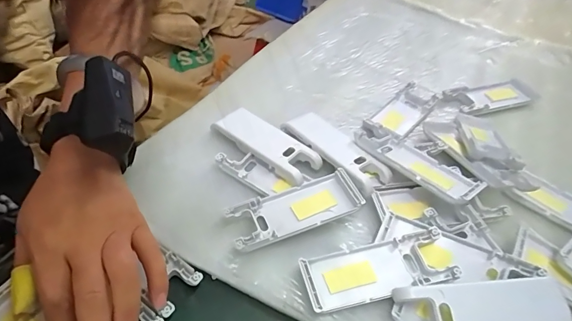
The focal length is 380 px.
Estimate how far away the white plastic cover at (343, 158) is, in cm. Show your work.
Endpoints: (296, 117), (378, 185)
Physical span ≈ 9.4 cm
Apparent span = √((378 - 296)² + (185 - 117)²) = 107 px
Distance from the camera = focal length × physical span / apparent span = 380 × 9.4 / 107 = 33.4 cm
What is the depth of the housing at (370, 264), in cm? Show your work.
Endpoints: (311, 303), (459, 267)
Physical span ≈ 10.8 cm
Apparent span = √((459 - 311)² + (303 - 267)²) = 152 px
Distance from the camera = focal length × physical span / apparent span = 380 × 10.8 / 152 = 27.0 cm
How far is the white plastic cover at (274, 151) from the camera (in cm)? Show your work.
Endpoints: (216, 122), (303, 182)
Physical span ≈ 9.7 cm
Apparent span = √((303 - 216)² + (182 - 122)²) = 106 px
Distance from the camera = focal length × physical span / apparent span = 380 × 9.7 / 106 = 34.8 cm
